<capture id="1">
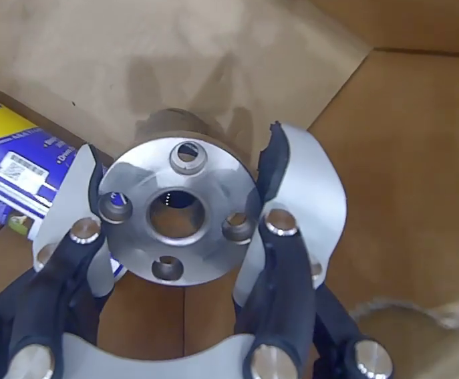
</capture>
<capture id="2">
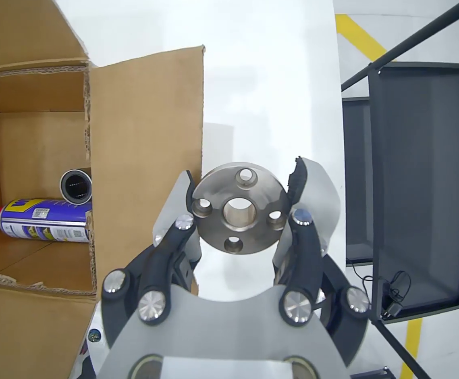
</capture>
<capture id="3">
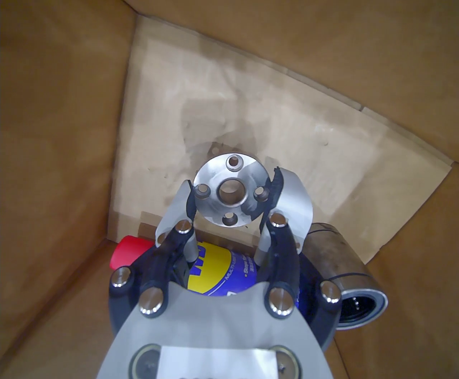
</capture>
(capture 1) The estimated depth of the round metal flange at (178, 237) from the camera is 118 mm.
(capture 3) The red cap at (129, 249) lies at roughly 146 mm from the camera.
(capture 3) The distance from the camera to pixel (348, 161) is 138 mm.
